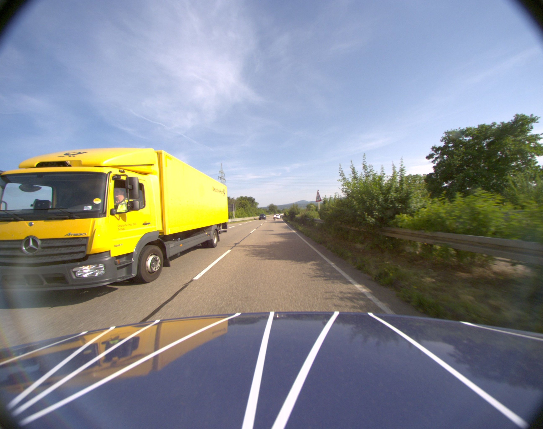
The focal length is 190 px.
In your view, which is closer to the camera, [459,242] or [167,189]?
[459,242]

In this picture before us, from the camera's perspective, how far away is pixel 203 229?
779cm

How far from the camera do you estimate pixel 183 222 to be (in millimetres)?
6048

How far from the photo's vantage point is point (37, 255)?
11.2 ft

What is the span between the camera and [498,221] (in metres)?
3.23

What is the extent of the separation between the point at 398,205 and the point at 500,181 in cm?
3307

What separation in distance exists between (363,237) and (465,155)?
34.3 m

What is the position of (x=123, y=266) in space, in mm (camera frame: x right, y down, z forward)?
(-3092, 1035, 3953)

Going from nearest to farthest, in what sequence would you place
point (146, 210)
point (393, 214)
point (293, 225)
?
point (146, 210), point (393, 214), point (293, 225)

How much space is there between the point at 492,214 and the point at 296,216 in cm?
2675

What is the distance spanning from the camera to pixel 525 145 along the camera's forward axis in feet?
81.0

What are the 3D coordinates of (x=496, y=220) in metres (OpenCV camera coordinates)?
(3.84, 0.07, 3.26)

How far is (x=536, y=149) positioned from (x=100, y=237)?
44.2 metres

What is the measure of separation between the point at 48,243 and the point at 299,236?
11.6 metres

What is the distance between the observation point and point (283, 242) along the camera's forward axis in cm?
1112

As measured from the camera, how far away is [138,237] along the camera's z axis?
423cm

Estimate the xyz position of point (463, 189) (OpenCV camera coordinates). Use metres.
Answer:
(27.34, -3.95, 27.34)

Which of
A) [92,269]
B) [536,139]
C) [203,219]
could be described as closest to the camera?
[92,269]

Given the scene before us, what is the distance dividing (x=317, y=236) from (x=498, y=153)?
33.6 m

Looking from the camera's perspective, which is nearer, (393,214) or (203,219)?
(393,214)

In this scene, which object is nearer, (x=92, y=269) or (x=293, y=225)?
(x=92, y=269)

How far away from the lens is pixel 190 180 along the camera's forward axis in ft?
21.9

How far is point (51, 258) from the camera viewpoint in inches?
134
